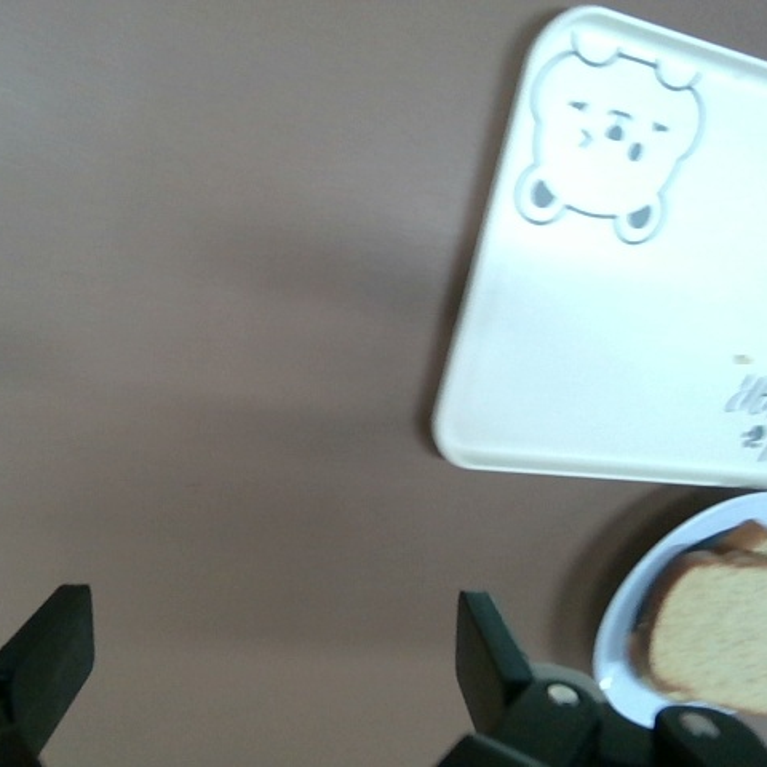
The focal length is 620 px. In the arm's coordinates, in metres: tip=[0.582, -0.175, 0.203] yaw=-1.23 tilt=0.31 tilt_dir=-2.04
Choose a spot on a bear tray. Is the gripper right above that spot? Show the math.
Bear tray: pixel (644, 336)
Where the gripper would land: (217, 395)
Error right in the image ≈ 0.279 m
Error up in the image ≈ 0.014 m
Image right, in the arm's axes = (cos(yaw), sin(yaw)) = (cos(-1.23), sin(-1.23)) = (0.334, -0.942)
Image up, in the arm's axes = (-sin(yaw), cos(yaw)) = (0.942, 0.334)
Move = error right · image right + error up · image up = 0.279 · (0.334, -0.942) + 0.014 · (0.942, 0.334) = (0.106, -0.258) m
Goal = tip + move = (0.582, -0.175) + (0.106, -0.258) = (0.688, -0.433) m
Distance to move = √(0.106² + (-0.258)²) = 0.279 m
Lined up (within 0.02 m)? 0.279 ≥ 0.02, so no
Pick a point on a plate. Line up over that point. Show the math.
Plate: pixel (620, 641)
Where the gripper would land: (217, 395)
Error right in the image ≈ 0.280 m
Error up in the image ≈ -0.213 m
Image right, in the arm's axes = (cos(yaw), sin(yaw)) = (cos(-1.23), sin(-1.23)) = (0.334, -0.942)
Image up, in the arm's axes = (-sin(yaw), cos(yaw)) = (0.942, 0.334)
Move = error right · image right + error up · image up = 0.280 · (0.334, -0.942) + (-0.213) · (0.942, 0.334) = (-0.107, -0.335) m
Goal = tip + move = (0.582, -0.175) + (-0.107, -0.335) = (0.475, -0.510) m
Distance to move = √((-0.107)² + (-0.335)²) = 0.352 m
Lined up already (within 0.02 m)? 0.352 ≥ 0.02, so no
